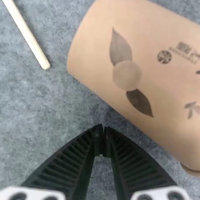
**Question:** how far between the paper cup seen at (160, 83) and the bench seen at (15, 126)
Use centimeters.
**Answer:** Close to 9.9 centimeters.

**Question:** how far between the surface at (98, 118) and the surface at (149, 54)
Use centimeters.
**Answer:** Close to 6.8 centimeters.

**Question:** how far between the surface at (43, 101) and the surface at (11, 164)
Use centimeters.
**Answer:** Close to 4.4 centimeters.

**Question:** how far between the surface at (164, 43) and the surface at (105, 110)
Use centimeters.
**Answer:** Close to 6.9 centimeters.

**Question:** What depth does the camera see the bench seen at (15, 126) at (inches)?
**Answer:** About 5.1 inches.

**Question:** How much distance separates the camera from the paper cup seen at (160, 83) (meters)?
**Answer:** 0.078 meters, roughly.

